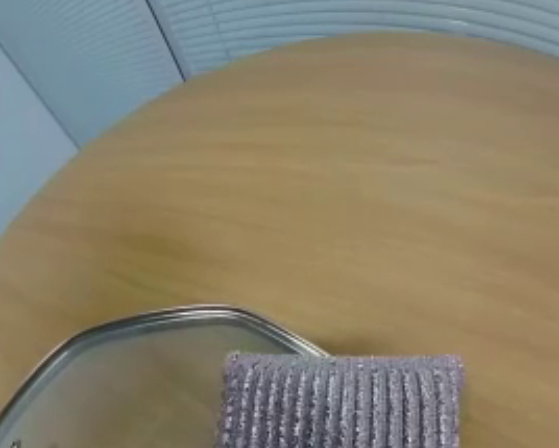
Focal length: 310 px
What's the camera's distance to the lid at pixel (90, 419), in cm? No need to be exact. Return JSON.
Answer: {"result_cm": 14}
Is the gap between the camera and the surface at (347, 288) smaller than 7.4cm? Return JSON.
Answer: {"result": false}
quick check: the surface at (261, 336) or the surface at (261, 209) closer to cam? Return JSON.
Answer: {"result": "surface at (261, 336)"}
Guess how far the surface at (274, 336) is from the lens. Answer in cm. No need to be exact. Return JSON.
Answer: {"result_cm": 16}
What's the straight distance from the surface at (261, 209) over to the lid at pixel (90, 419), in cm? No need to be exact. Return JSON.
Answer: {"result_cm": 18}
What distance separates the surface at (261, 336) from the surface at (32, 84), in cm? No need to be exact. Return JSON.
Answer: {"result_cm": 181}
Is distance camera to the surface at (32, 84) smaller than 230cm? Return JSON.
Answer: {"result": true}
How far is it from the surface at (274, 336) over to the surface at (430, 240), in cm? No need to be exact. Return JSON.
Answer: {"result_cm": 11}
